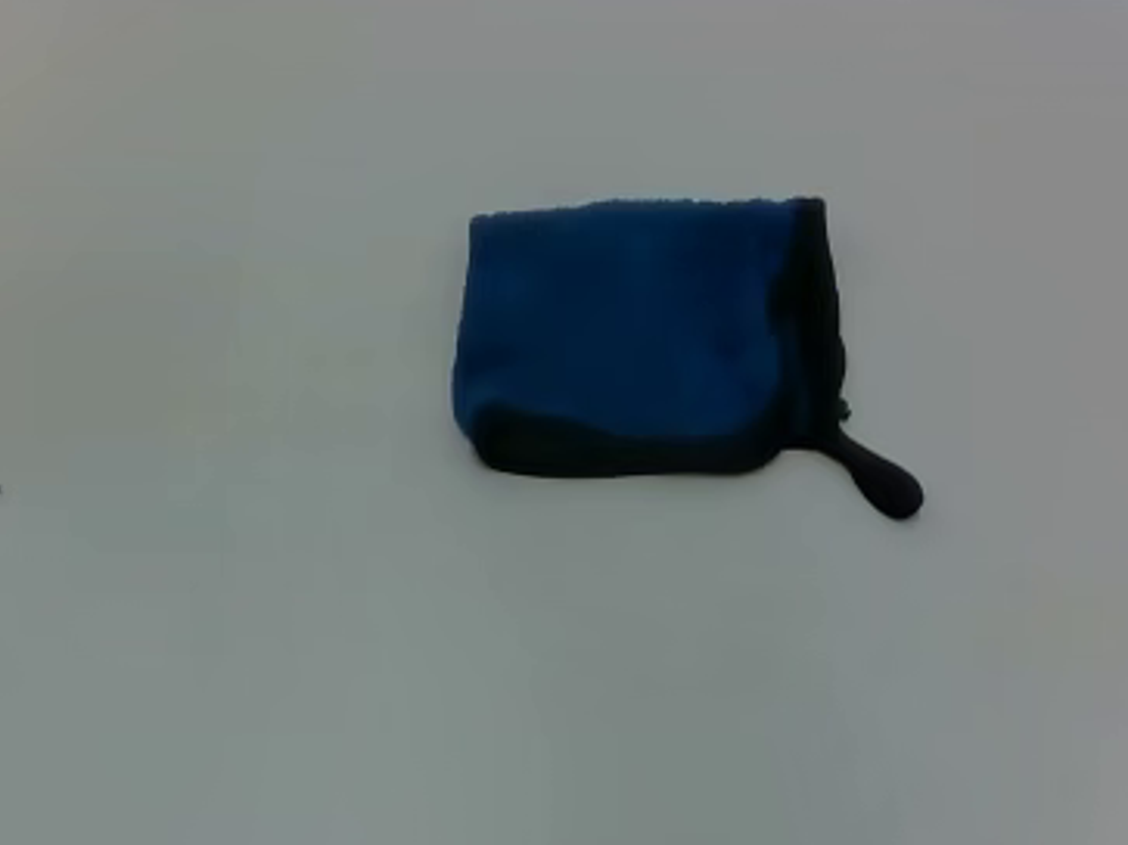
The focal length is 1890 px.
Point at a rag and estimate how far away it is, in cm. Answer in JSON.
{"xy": [651, 340], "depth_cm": 62.0}
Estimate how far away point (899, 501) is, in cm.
59.3
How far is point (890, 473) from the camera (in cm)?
59.9
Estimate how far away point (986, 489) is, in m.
0.596
